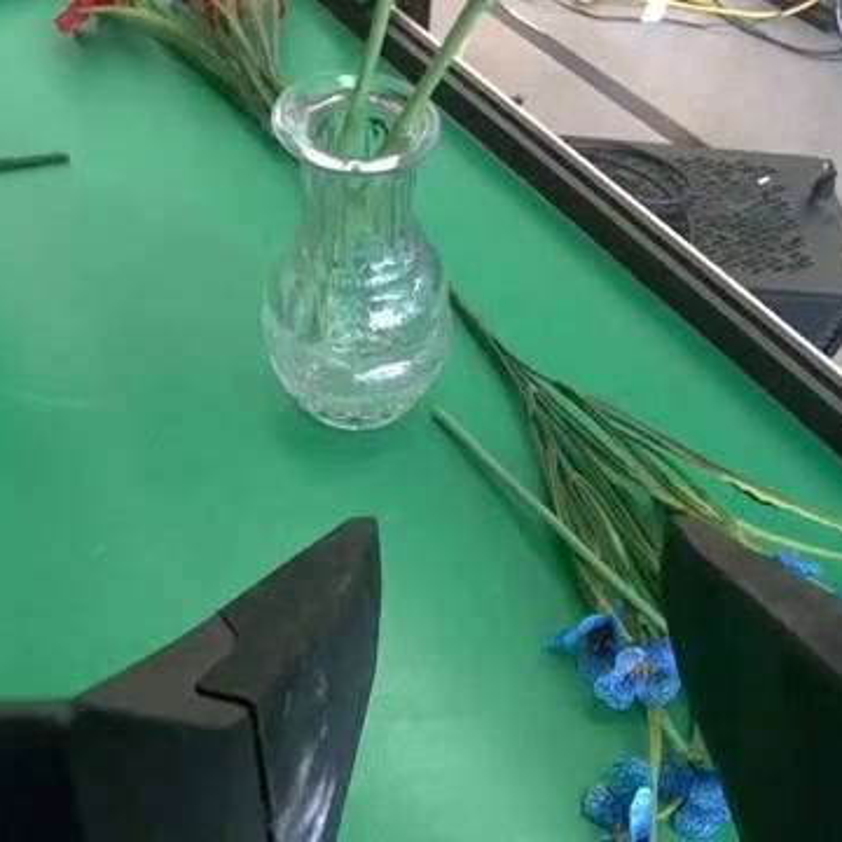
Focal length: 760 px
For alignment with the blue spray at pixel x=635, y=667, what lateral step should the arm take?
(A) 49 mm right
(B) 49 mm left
A
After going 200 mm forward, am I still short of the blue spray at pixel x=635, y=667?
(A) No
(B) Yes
A
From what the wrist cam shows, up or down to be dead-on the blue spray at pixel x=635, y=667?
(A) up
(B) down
B
